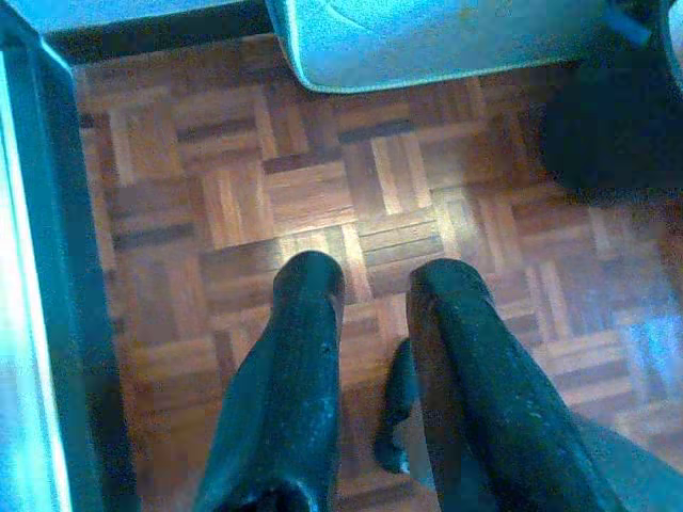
Find which of the point at column 38, row 270 and the point at column 461, row 136 lies farther from the camera.
Answer: point at column 461, row 136
Tell me the distance from the camera to the point at column 628, row 259. Use mm. Roughly is fine. Number only.
Answer: 692
What depth does the camera see the point at column 124, row 328 at (mm)? Roughly is fine. Number only.
Answer: 644
how far away is the point at column 204, row 351 from the camera in this shot
Use mm. Roughly is fine. Number only.
Answer: 646
What's the camera's distance to the point at column 82, row 32 (mm)? Roughly is fine. Number only.
Answer: 663
distance the point at column 38, row 270 and the point at column 381, row 46
Use mm. Roughly is fine. Number only.
Answer: 549
Depth of the point at column 381, row 46 from the viewer (mm)? Roughly is fine. Number only.
Answer: 585
How far from the point at column 82, row 32 is the point at column 204, row 351 (mm)? Roughly is fine. Number only.
Answer: 526
